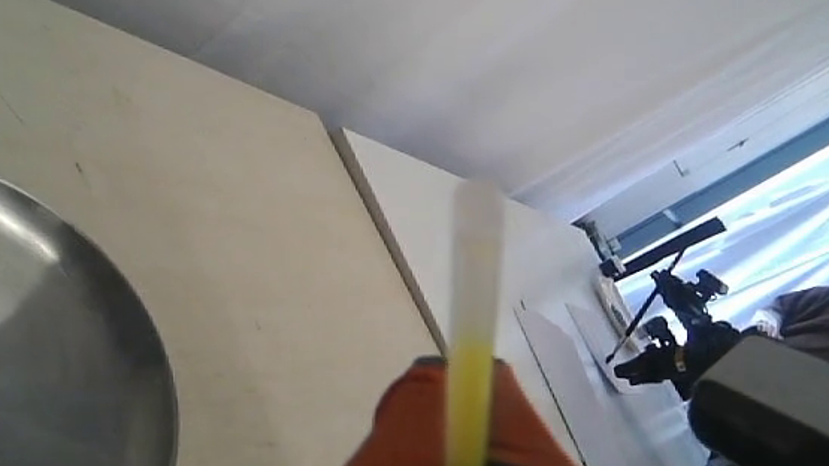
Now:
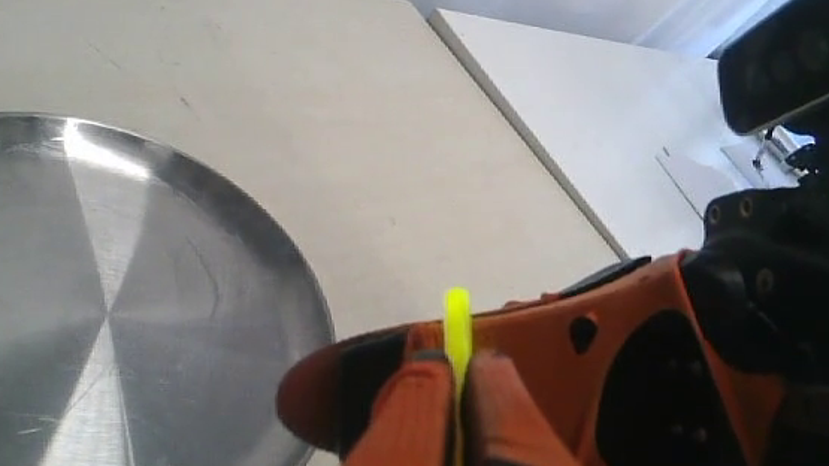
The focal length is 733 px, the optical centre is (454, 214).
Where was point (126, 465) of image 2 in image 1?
out of view
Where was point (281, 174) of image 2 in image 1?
[159, 259]
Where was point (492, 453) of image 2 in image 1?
on the gripper
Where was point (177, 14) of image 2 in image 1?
[90, 79]
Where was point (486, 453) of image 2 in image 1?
on the gripper
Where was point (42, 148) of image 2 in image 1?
out of view
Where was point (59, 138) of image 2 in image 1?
out of view
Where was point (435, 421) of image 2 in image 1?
on the gripper
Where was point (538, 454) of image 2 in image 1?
on the gripper
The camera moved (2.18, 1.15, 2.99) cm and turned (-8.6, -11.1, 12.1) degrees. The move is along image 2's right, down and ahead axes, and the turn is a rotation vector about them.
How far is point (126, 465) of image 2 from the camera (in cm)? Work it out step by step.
Match in image 1: out of view, so can't triangulate
Depth by eye ≈ 32.8 cm
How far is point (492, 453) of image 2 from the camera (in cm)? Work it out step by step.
Match in image 1: it moves with the camera, so can't triangulate
Depth by eye ≈ 8.6 cm
